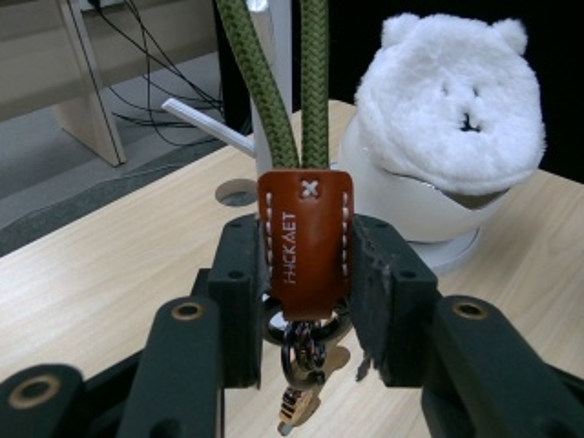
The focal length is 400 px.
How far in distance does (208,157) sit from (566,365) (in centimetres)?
38.2

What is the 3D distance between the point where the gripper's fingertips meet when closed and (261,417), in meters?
0.170

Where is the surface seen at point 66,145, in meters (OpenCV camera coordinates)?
(-1.027, -0.337, 1.754)

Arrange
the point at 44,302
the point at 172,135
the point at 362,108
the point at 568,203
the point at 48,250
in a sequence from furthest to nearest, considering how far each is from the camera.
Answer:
1. the point at 172,135
2. the point at 568,203
3. the point at 48,250
4. the point at 44,302
5. the point at 362,108

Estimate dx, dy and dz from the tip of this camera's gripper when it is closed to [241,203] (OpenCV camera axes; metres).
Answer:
(-0.056, -0.023, 0.283)

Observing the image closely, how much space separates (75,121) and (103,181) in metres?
0.374

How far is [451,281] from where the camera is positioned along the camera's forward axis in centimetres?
31.8

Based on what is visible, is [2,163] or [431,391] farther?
[2,163]

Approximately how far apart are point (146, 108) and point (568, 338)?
6.616 feet

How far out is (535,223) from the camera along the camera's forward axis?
371mm

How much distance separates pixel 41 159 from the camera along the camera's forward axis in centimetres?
166.6

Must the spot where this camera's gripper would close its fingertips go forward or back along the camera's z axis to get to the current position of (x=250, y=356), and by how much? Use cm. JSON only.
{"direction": "back", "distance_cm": 3.8}

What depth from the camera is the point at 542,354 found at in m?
0.271

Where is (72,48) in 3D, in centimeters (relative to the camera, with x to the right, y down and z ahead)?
(-74.7, -57.9, 130.6)

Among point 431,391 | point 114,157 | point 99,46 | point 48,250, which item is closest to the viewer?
point 431,391

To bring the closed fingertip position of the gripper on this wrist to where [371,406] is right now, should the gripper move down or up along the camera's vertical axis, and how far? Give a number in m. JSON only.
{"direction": "down", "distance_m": 0.107}

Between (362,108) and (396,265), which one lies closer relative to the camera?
(396,265)

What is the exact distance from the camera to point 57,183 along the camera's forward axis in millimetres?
1536

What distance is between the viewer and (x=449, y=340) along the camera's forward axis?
0.064 meters

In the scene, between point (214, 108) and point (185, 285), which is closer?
point (185, 285)

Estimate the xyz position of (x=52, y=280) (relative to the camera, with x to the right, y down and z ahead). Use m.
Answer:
(-0.199, 0.051, 0.319)

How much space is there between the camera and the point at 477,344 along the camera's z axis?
0.201 ft

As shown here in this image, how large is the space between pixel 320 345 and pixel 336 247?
0.025m

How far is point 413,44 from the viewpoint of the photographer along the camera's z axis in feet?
0.886

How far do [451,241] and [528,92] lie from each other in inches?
4.92

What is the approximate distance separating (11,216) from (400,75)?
5.108ft

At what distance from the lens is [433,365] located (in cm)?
7.3
